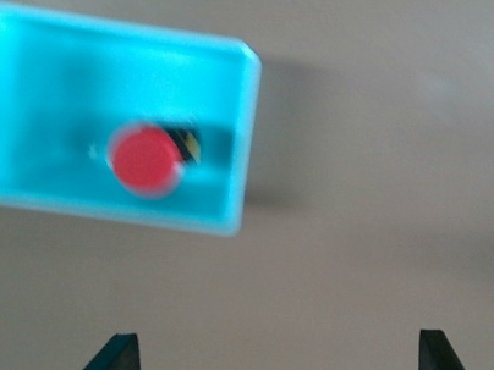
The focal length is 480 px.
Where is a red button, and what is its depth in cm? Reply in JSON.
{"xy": [146, 159], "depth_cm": 25.7}
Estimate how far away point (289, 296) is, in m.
0.365
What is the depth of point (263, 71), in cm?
32.8
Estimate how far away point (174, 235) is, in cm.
35.1
